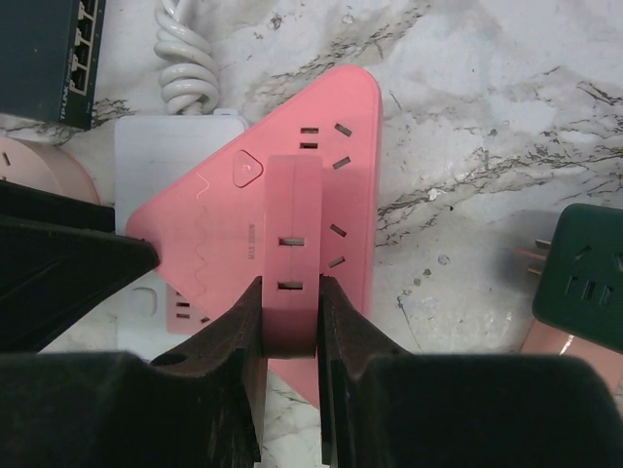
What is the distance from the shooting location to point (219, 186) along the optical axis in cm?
16.7

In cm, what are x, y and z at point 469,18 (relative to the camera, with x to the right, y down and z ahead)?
(8.4, -11.8, 20.4)

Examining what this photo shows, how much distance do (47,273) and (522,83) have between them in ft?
0.80

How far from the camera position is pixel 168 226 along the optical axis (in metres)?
0.17

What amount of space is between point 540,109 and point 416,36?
0.256 feet

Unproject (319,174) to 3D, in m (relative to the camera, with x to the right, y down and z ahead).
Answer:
(0.001, -0.018, 0.110)

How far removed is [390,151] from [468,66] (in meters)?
0.06

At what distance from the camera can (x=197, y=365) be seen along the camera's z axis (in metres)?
0.07

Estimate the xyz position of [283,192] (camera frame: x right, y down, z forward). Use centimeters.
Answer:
(-0.9, -1.3, 10.9)

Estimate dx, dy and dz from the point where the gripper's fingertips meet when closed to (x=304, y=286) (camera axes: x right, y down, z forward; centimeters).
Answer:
(0.3, -0.5, -3.9)

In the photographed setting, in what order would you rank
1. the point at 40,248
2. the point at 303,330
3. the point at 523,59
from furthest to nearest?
the point at 523,59
the point at 40,248
the point at 303,330

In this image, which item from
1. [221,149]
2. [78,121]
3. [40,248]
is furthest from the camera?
[78,121]

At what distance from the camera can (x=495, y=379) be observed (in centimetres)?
3.2

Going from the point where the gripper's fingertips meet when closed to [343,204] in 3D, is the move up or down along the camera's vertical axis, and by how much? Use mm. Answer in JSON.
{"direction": "up", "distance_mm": 33}

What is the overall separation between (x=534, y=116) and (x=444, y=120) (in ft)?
0.15

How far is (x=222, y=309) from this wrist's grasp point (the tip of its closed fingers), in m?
0.04

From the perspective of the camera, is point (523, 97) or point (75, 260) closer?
point (75, 260)

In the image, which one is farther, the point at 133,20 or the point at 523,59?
the point at 133,20

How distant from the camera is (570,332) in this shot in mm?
163

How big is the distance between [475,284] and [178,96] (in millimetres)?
194

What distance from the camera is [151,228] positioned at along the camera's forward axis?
17.6 cm

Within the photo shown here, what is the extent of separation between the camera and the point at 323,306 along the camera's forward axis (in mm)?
113

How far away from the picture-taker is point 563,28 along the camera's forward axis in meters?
0.20

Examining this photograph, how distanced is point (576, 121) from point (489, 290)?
0.10 m

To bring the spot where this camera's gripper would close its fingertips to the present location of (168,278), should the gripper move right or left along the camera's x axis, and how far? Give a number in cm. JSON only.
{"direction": "left", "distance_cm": 6.2}

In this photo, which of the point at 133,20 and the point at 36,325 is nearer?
the point at 36,325

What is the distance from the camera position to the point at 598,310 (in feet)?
0.50
